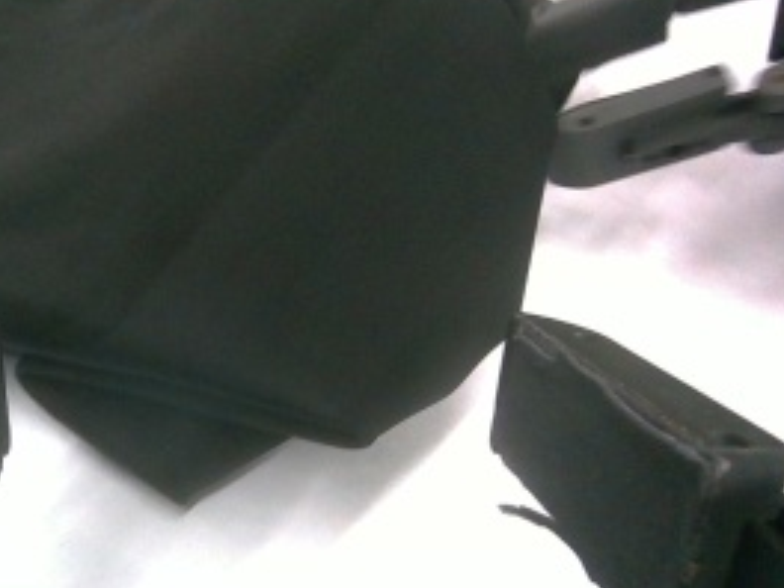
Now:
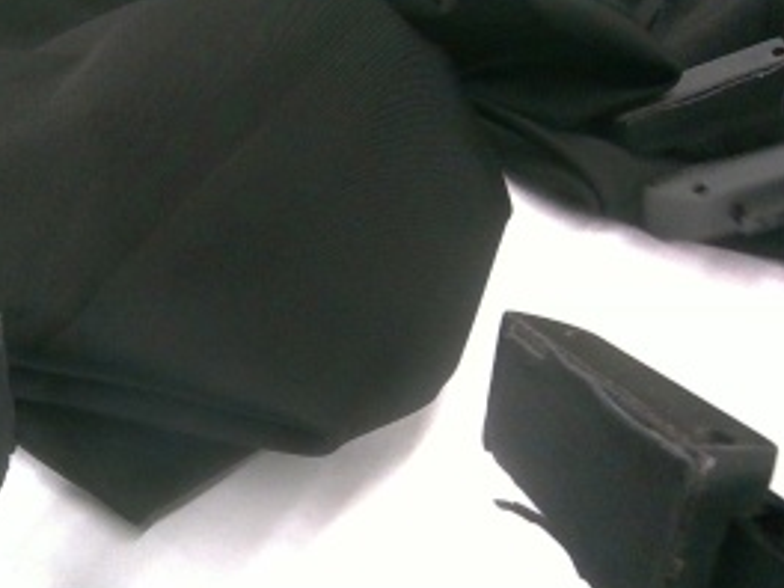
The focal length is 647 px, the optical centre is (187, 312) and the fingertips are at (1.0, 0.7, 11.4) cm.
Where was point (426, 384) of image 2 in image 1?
[451, 376]
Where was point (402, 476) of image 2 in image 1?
[432, 466]
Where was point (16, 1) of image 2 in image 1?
out of view
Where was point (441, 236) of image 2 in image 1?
[474, 233]
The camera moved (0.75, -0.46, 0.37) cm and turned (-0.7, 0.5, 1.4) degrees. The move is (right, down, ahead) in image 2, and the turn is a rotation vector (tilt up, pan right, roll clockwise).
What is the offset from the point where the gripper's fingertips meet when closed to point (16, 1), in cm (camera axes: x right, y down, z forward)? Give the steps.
In image 1: out of view, so can't triangulate
Depth ~ 19.1 cm
Right of the camera = (x - centre x) * depth / focal length = (16 - 187) * 19.1 / 647 = -5.0 cm
Down from the camera = (y - centre y) * depth / focal length = (1 - 312) * 19.1 / 647 = -9.2 cm
Offset = (right, down, depth) - fingertips = (-5.0, -9.2, 19.1) - (1.0, 0.7, 11.4) = (-6.0, -9.9, 7.7) cm
Would the fingertips close on that exact spot? no
